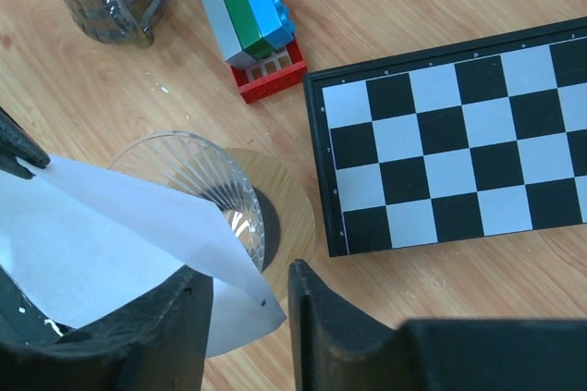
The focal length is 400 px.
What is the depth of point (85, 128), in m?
0.415
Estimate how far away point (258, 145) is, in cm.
38.3
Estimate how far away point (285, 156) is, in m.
0.378
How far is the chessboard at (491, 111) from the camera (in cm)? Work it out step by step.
Actual size ~ 15.6 cm
Edges: (481, 39), (509, 232)
Apparent size = sqrt((509 - 481)**2 + (232 - 39)**2) = 195 px
Depth = focal length * actual size / apparent size = 400 * 15.6 / 195 = 32.0 cm
